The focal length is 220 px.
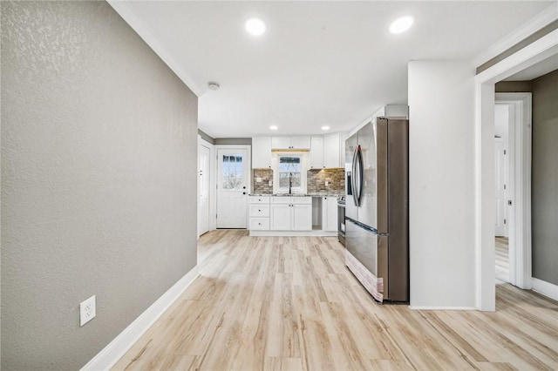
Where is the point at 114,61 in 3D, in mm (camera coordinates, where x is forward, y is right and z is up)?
(1416, -1036, 783)

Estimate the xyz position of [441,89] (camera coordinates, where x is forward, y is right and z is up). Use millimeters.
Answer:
(2051, 1485, 880)

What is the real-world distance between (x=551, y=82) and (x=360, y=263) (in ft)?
8.70

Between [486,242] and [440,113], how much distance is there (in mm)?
1209

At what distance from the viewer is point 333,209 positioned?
4.93 metres

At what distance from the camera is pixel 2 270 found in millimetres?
851

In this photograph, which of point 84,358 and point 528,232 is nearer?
point 84,358

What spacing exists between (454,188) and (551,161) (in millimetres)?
1207

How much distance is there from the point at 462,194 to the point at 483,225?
305 millimetres

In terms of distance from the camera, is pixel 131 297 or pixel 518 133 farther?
pixel 518 133

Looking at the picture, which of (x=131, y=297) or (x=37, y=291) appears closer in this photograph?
(x=37, y=291)

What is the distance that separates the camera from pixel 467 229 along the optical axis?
6.62ft

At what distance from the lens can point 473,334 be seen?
1.66m

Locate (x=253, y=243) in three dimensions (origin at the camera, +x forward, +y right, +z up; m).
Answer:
(4.36, -0.50, -1.13)

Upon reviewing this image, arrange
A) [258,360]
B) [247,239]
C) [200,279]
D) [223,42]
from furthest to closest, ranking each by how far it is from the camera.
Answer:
[247,239] > [200,279] > [223,42] > [258,360]

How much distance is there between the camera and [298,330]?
170 cm

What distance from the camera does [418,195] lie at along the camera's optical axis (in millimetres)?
2053

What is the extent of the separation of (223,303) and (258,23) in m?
2.34

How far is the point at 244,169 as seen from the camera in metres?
5.68

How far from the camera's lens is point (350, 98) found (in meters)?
3.09

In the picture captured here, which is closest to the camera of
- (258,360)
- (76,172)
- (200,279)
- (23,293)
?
(23,293)

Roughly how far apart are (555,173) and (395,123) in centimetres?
173

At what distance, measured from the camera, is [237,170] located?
18.7 ft
